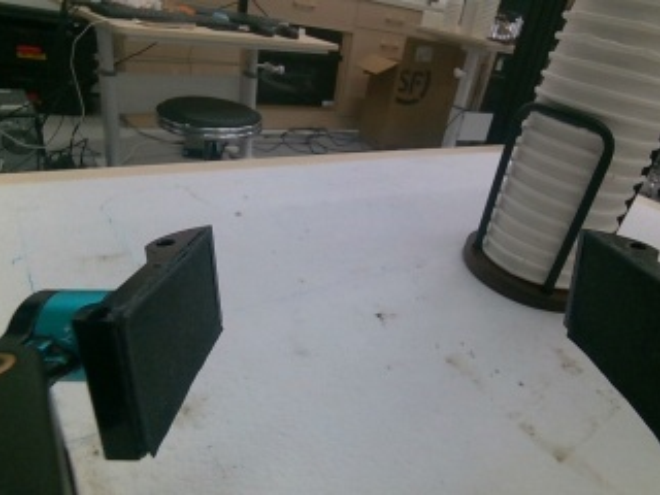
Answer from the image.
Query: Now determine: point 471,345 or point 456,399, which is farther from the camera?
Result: point 471,345
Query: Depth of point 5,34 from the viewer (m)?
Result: 2.120
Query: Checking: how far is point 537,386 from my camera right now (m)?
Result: 0.241
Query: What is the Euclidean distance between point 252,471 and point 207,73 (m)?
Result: 2.170
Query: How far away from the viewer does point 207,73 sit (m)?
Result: 2.085
